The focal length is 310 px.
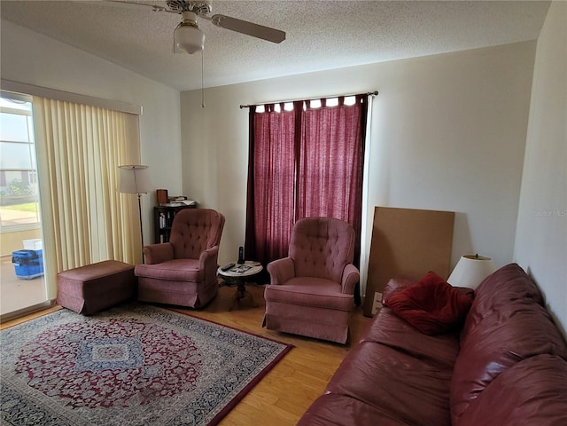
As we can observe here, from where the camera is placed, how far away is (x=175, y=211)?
13.7ft

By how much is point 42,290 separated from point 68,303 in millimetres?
540

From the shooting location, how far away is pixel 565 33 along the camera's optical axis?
1689 mm

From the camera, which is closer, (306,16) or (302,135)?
(306,16)

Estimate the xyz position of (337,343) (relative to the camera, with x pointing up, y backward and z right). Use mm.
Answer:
(-1105, -2643, 453)

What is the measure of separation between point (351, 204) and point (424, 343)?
1813 mm

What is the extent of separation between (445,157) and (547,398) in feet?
8.37

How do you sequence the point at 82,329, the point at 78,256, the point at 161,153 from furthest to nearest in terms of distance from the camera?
the point at 161,153 → the point at 78,256 → the point at 82,329

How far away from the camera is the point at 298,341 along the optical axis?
105 inches

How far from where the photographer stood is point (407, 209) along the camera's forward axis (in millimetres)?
3207

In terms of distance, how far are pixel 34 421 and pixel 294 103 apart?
3413 millimetres

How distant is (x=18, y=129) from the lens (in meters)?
3.08

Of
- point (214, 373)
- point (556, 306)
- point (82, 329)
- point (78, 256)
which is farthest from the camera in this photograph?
point (78, 256)

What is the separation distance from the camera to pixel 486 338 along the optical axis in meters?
1.38

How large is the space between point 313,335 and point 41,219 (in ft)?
9.28

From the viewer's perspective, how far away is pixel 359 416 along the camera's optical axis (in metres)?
1.21

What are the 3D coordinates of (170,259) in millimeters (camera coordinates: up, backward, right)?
(-540, -3625, -1311)

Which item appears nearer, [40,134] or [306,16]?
[306,16]

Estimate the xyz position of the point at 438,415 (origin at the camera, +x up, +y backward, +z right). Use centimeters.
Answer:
(-83, -129, 64)

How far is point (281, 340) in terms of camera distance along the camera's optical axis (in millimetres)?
2684

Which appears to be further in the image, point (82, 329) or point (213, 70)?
point (213, 70)

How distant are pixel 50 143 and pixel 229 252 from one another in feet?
7.67

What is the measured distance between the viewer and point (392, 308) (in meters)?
2.15
